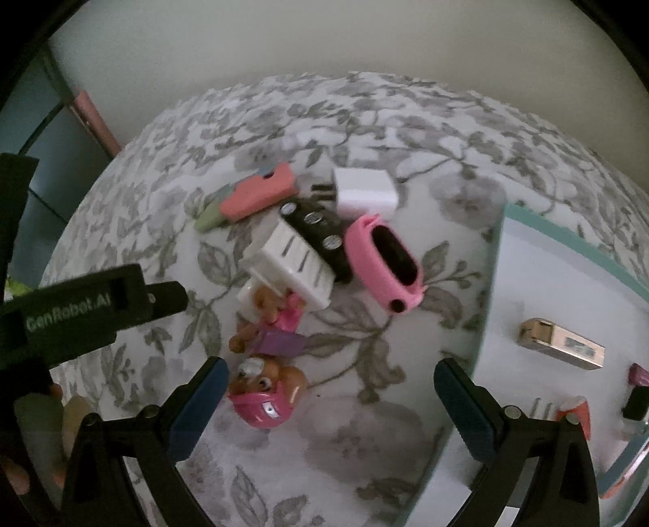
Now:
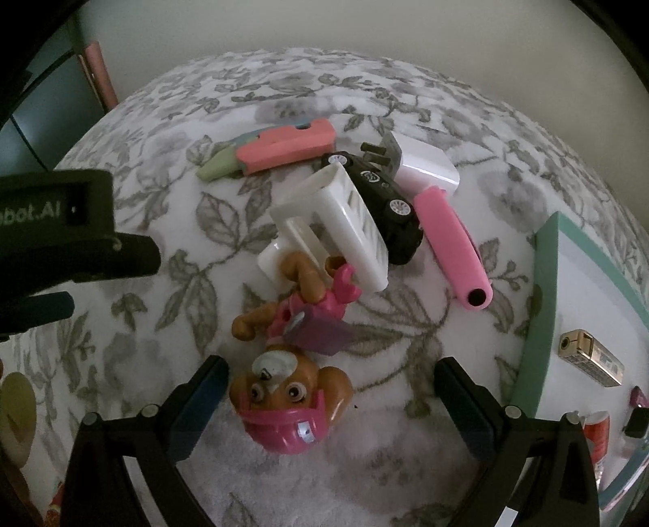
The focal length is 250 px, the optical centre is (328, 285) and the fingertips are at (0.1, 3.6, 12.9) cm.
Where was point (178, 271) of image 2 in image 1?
[190, 307]
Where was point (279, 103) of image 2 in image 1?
[252, 149]
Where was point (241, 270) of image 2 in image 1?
[233, 302]
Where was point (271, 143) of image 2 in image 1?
[245, 195]
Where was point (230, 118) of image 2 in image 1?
[214, 170]
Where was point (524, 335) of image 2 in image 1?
[474, 328]
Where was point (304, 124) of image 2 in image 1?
[269, 172]
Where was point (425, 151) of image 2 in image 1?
[365, 180]
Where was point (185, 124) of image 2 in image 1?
[179, 179]
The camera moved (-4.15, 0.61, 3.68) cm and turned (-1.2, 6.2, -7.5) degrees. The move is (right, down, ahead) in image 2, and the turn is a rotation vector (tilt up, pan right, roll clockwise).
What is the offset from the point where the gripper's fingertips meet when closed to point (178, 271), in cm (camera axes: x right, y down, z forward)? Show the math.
Match in image 1: (190, 307)
Lens distortion: too large to triangulate
Depth ≈ 13.0 cm
Right of the camera ≈ -9.0 cm
Down from the camera ≈ -0.9 cm
Offset = (right, down, depth) - fingertips = (-9.0, -0.9, 13.0) - (0.1, 3.6, 12.9) = (-9.1, -4.5, 0.1) cm
Between the fingers? no
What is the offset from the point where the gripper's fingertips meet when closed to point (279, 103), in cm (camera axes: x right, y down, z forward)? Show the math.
Match in image 1: (252, 149)
Lens distortion: noticeable, but triangulation still works here
Corrected for the turn = (252, 149) rotated by (1.2, -6.2, 7.5) degrees = (240, 126)
Parallax in x = 240 - 279 = -39 px
Pixels from centre = 240 - 328 = -88 px
Depth = (focal length × move right - pixels from centre × move ahead) / parallax = (250 × (-4.15) - (-88) × 3.68) / (-39) = (-1037.5 - (-323.84)) / (-39) = -713.66 / (-39) = 18.3 cm
Right of the camera ≈ -4.6 cm
Down from the camera ≈ -16.9 cm
Offset = (right, down, depth) - fingertips = (-4.6, -16.9, 18.3) - (0.1, 3.6, 12.9) = (-4.7, -20.5, 5.4) cm
Between the fingers? no
